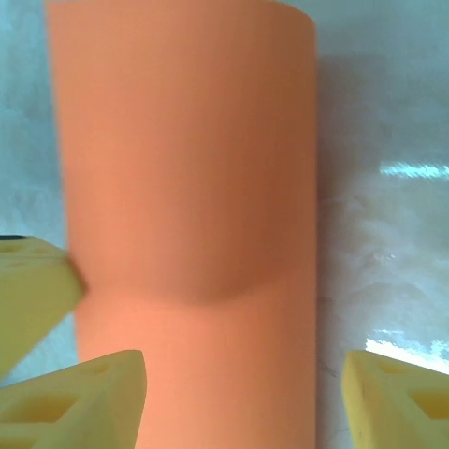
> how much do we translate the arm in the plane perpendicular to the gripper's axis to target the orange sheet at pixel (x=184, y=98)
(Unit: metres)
Left by 0.014 meters; up by 0.062 meters
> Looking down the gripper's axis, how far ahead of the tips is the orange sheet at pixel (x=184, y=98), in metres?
0.021 meters
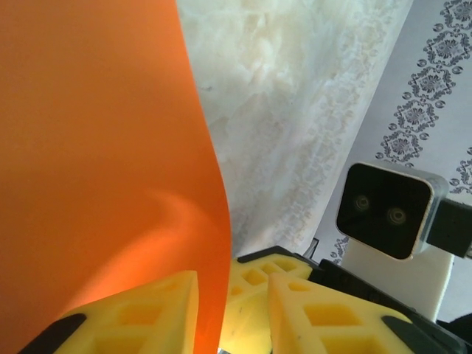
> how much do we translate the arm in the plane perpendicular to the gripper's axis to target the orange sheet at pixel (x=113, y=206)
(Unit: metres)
Left by 0.035 meters; up by 0.027 meters
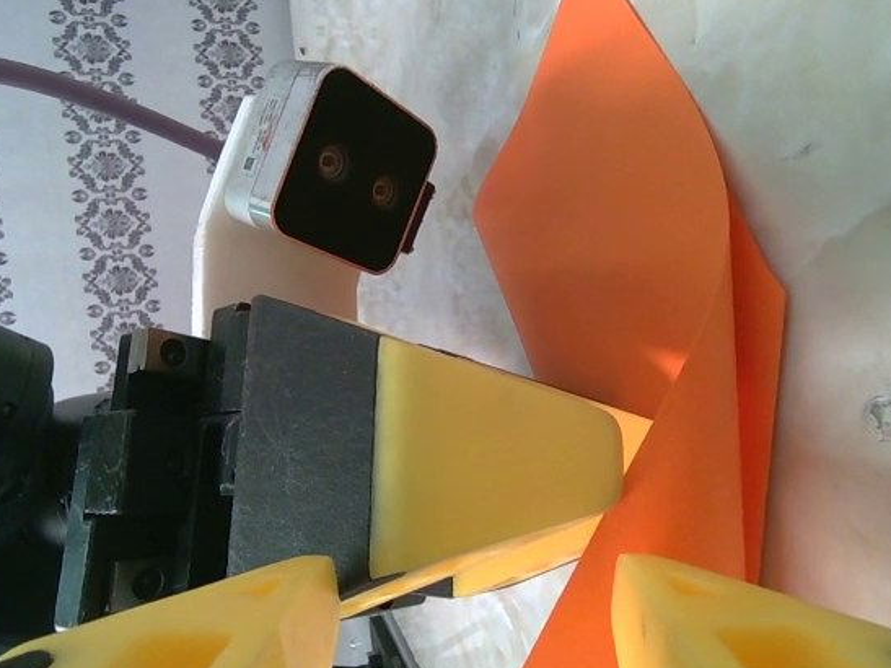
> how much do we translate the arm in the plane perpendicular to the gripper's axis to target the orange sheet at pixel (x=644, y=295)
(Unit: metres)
Right by 0.037 meters; up by 0.020 meters
